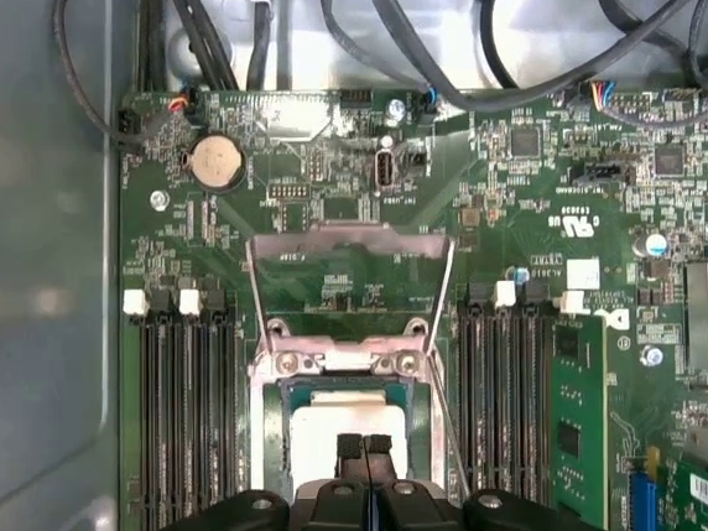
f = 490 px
Prompt: Determine whether pixel (651, 129) or pixel (483, 522) is closer to the camera. Answer in a sentence.
Response: The closer one is pixel (483, 522).

Prompt: Checking: how far is the green card at (574, 423) from my camera right now? (Unit: cm) No need to be exact. Tell me briefly.
Response: Approximately 17 centimeters.

Prompt: Looking at this photo, what's the depth of the cpu cover at (352, 243)? (Unit: cm) No need to be exact. Answer in a sentence.
Response: It's roughly 19 centimeters from the lens.

Prompt: Is pixel (202, 191) out past 10 centimeters from the camera? Return a boolean.
Response: true

